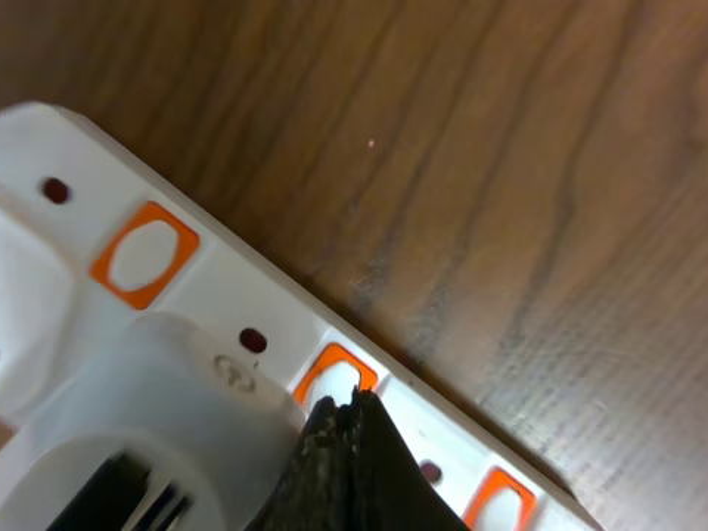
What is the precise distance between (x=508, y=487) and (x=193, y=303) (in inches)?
3.74

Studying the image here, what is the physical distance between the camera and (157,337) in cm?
8.7

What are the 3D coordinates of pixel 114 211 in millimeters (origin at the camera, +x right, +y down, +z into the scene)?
(-55, -12, 107)

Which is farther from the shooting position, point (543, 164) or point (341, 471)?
point (543, 164)

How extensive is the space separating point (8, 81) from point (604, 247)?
0.171 metres

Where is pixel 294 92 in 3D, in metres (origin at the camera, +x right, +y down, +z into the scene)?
(-0.016, -0.047, 0.128)

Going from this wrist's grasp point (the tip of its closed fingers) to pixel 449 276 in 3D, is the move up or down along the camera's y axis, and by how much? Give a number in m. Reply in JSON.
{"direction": "up", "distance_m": 0.031}

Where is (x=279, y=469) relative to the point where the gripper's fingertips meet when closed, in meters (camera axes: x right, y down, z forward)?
(-0.009, 0.003, -0.009)

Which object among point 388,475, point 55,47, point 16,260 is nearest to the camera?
point 388,475

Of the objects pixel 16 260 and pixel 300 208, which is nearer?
pixel 16 260

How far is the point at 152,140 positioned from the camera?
126mm

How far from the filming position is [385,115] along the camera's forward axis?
13.1 cm

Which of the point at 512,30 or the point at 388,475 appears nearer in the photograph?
the point at 388,475

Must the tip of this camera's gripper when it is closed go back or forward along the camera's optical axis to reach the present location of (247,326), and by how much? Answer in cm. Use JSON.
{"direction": "forward", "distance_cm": 1.9}

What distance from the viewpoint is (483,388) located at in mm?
147

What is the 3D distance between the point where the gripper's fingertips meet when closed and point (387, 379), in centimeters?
3.2

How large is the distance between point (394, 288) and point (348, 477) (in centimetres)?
7.5

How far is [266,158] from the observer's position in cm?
13.0

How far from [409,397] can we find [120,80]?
11.3cm

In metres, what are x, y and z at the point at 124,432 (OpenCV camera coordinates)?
(-0.038, 0.028, 0.078)

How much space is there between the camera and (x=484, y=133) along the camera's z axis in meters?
0.134

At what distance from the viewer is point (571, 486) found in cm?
15.4

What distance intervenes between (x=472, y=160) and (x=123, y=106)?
0.096 m

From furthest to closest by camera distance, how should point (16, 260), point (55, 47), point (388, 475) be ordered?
1. point (55, 47)
2. point (16, 260)
3. point (388, 475)

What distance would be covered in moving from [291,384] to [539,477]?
7.9 centimetres

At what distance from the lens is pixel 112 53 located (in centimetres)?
12.2

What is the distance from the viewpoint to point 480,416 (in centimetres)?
14.8
